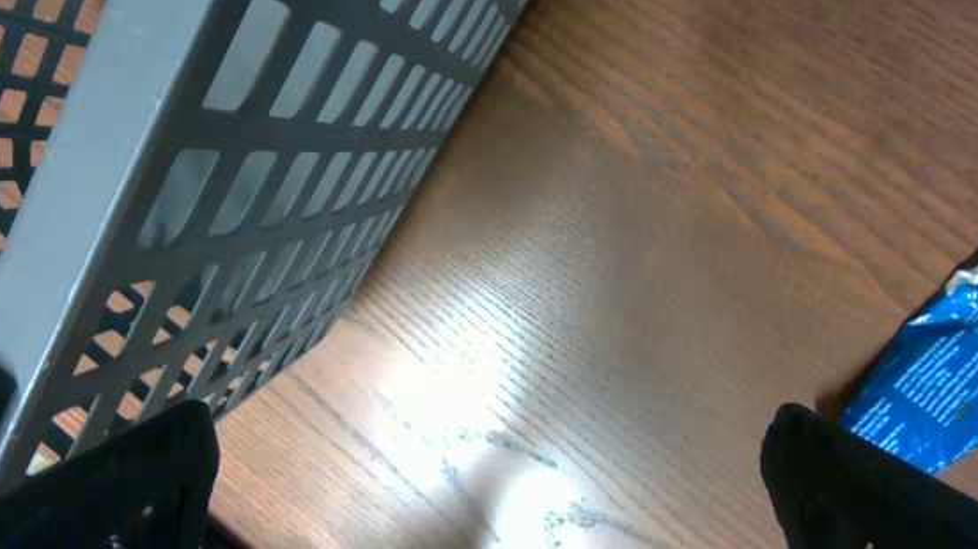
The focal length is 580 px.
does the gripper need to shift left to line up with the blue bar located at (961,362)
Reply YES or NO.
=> NO
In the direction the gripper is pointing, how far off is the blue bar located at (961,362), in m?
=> 0.149
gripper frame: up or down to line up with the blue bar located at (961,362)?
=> down
